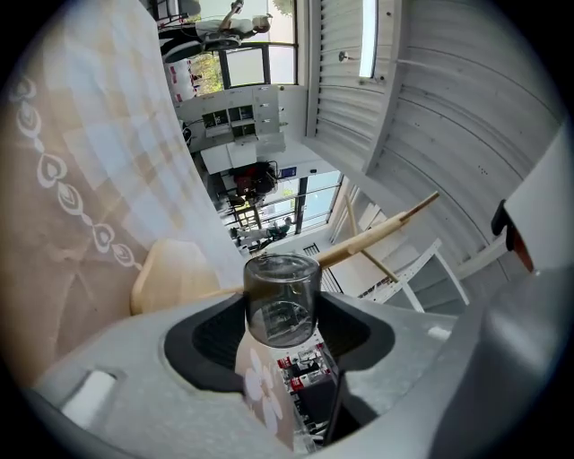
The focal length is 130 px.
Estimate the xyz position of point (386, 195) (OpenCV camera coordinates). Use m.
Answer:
(1.495, -0.457, 1.694)

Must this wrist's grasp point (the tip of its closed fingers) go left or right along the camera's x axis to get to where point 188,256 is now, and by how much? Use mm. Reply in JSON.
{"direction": "left", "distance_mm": 123}

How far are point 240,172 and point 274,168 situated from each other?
891 mm

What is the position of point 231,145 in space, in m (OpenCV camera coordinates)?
(-0.966, -1.503, 2.194)

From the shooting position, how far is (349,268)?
6.596 m

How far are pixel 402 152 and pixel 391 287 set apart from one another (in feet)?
6.262

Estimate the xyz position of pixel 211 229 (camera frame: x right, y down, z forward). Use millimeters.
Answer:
(-168, 7, 289)

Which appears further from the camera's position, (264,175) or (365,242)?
(264,175)

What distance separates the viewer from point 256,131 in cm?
227.1

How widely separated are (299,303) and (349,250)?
0.103 m

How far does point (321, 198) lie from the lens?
18.703ft

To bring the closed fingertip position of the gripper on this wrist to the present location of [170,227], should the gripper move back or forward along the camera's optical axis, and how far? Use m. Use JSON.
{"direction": "forward", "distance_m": 0.025}

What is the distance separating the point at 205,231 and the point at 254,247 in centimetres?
571.5

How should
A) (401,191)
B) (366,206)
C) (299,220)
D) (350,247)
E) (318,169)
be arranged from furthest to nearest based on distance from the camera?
(299,220), (366,206), (318,169), (401,191), (350,247)

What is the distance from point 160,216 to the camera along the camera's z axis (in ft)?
0.389

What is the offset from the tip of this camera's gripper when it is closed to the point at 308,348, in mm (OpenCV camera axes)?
(85, 405, 295)

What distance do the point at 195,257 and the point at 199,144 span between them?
9.173 feet

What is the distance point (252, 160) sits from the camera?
256.3 cm

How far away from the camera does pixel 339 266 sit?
680.3 centimetres

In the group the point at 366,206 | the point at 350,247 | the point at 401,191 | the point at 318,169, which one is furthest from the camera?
the point at 366,206

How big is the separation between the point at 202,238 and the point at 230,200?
11.701ft

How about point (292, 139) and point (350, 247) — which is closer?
point (350, 247)

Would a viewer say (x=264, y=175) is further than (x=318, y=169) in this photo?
No

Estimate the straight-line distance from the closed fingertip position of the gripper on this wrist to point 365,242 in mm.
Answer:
117

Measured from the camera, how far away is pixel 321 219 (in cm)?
689.1

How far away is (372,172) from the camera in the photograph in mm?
1953

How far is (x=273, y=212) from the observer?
17.146 ft
